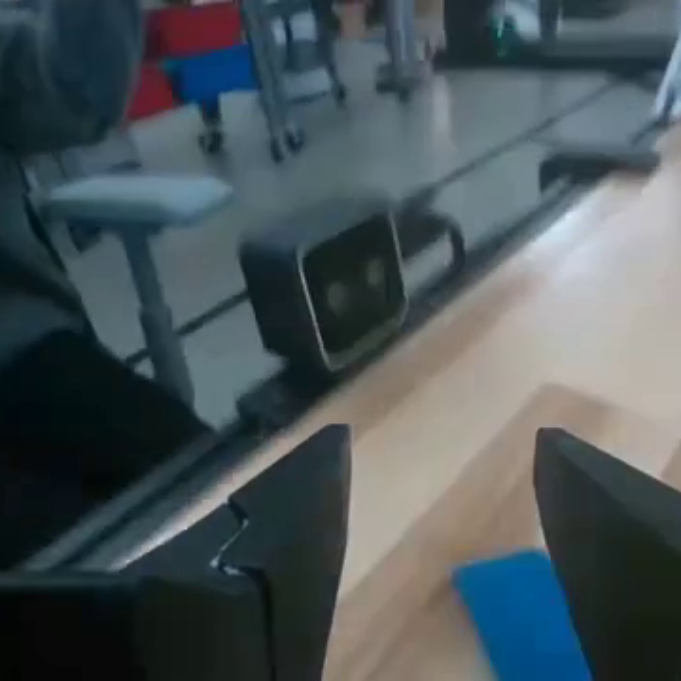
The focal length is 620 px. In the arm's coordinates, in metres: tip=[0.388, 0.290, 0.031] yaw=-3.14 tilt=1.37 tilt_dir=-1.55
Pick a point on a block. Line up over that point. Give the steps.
Block: at (521, 610)
Where the gripper would land: (453, 604)
Gap right in the picture: about 0.014 m
Gap up in the picture: about -0.003 m
Picture right, in the arm's axes = (cos(yaw), sin(yaw)) = (cos(-3.14), sin(-3.14)) = (-1.000, -0.002)
Picture up, in the arm's axes = (-sin(yaw), cos(yaw)) = (0.002, -1.000)
Move = gap right * picture right + gap up * picture up = 0.014 * (-1.000, -0.002) + (-0.003) * (0.002, -1.000) = (-0.014, 0.003) m
Goal = tip + move = (0.388, 0.290) + (-0.014, 0.003) = (0.374, 0.293) m
Distance to move = sqrt((-0.014)^2 + 0.003^2) = 0.014 m
Already lined up (within 0.02 m)? 0.014 < 0.02, so yes
